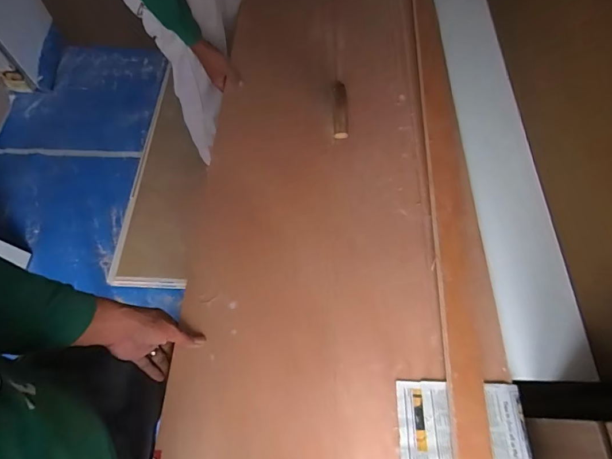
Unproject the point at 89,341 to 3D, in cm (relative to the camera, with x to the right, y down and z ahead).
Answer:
(-29.6, 15.4, 50.3)

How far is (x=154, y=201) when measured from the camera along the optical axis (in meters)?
1.52

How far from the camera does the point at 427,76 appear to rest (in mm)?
897

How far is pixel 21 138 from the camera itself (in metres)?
1.66

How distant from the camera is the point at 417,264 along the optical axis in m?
0.67

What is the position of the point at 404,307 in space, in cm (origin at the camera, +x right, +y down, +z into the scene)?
(17.0, 13.4, 64.1)

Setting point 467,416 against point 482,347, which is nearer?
point 467,416

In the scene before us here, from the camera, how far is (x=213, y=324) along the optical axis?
63.1 cm

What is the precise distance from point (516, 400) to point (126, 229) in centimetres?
143.1

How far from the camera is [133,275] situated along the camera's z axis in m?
1.42

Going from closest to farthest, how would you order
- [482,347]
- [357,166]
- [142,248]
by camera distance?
[482,347]
[357,166]
[142,248]

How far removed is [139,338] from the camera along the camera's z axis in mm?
552

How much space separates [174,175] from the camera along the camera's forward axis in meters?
1.55

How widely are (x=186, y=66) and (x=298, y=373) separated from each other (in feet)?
2.83

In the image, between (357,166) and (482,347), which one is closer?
(482,347)

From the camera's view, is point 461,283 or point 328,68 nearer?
point 461,283

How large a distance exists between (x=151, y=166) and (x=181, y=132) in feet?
0.65

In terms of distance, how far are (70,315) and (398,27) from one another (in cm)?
90.7

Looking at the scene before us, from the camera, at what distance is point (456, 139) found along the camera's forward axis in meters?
0.80

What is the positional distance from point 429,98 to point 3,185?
1.78 meters

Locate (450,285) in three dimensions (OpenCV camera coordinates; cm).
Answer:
(25.1, 9.7, 64.8)

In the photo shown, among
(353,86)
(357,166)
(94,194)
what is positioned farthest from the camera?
(94,194)

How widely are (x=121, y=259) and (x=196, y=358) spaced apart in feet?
3.29
